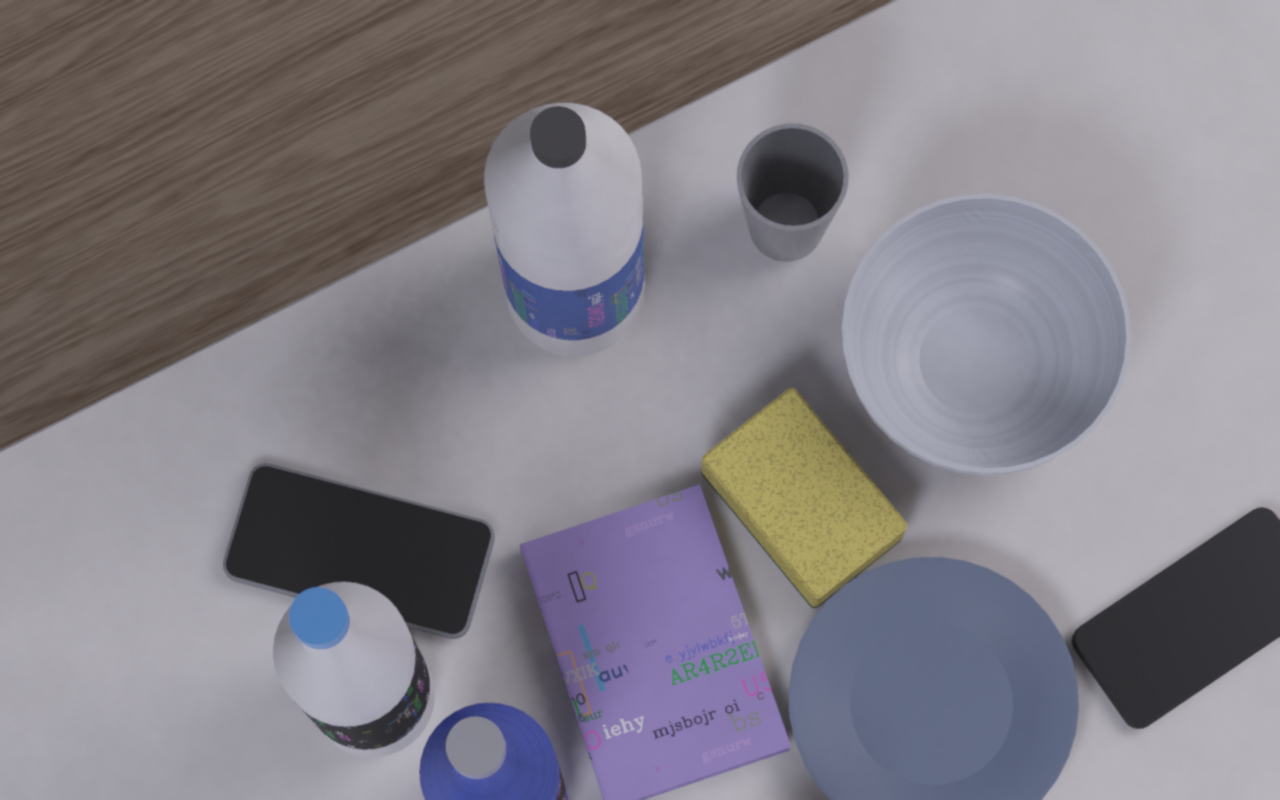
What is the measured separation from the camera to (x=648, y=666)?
183.8 cm

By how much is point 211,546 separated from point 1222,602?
24.61 inches

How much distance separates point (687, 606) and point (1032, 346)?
27.5 centimetres

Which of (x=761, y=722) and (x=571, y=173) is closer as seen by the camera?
(x=571, y=173)

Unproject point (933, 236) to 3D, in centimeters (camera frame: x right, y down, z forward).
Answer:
(18.2, -10.2, 187.7)

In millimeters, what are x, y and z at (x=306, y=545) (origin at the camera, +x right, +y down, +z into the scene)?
(-206, 90, 1868)

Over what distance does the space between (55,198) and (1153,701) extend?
53.00 inches

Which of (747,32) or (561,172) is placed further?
(747,32)

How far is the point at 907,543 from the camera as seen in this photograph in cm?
187.3

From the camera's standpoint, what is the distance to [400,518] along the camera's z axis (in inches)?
73.66

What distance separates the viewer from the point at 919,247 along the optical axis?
1.879 metres

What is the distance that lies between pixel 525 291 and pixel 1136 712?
0.452 meters

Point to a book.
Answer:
(654, 647)

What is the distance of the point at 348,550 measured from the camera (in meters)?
1.867

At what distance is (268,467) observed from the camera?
6.166 ft

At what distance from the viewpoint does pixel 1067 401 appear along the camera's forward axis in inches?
73.67

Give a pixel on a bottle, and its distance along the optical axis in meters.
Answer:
(568, 227), 1.662 meters

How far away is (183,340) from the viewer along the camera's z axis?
277.7cm

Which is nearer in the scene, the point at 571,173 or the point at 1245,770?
the point at 571,173
